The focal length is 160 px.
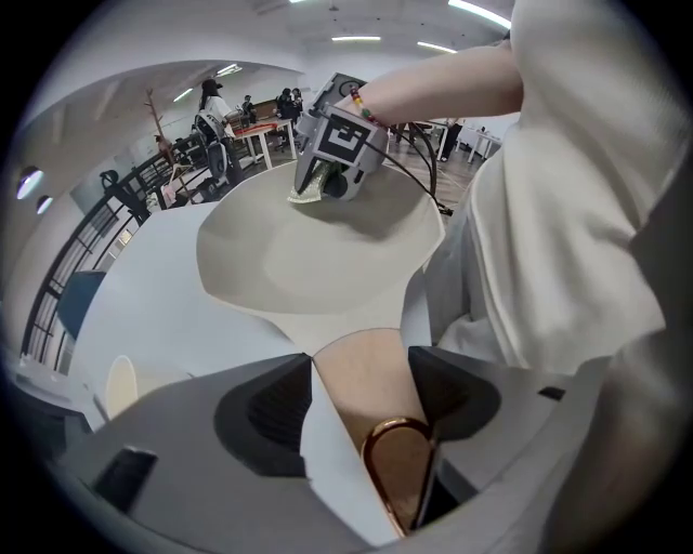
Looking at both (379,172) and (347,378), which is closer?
(347,378)

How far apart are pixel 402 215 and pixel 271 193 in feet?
0.778

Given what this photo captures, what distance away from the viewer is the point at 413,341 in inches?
6.97

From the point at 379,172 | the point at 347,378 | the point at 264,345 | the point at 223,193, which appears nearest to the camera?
the point at 347,378

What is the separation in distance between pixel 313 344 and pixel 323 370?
0.059 ft

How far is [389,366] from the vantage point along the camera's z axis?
8.9 centimetres

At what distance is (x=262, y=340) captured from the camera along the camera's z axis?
17.8 centimetres

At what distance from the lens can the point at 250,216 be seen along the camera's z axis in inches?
9.72

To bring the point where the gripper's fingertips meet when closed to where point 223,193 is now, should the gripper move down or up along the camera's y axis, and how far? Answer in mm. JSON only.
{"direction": "up", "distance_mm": 1235}

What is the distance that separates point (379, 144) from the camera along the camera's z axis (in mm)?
175

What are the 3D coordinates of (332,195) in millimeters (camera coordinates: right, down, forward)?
(-42, -128, 258)

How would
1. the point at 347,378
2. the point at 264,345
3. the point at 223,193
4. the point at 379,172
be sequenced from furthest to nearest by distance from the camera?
the point at 223,193 > the point at 379,172 > the point at 264,345 > the point at 347,378

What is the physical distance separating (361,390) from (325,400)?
0.316ft

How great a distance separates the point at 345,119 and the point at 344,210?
0.161m

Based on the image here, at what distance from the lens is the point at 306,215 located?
0.297 metres

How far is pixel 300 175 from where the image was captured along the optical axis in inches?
9.43

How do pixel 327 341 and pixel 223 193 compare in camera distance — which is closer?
pixel 327 341

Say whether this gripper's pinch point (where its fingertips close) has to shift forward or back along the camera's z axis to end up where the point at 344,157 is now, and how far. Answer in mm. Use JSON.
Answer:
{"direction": "forward", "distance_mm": 68}

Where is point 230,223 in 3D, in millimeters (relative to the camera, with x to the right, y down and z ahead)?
(-202, -75, 214)

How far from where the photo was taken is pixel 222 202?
0.196m

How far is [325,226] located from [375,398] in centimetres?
27.3

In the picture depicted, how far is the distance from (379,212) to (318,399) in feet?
0.907

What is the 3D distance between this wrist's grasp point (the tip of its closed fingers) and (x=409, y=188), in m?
0.223

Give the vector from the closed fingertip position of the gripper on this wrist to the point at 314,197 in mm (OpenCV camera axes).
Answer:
(-78, -174, 138)

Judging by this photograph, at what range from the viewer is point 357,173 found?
0.780 feet

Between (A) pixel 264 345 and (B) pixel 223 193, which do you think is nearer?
(A) pixel 264 345

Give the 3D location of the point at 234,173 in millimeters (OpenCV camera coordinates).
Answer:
(-1695, -1342, 1730)
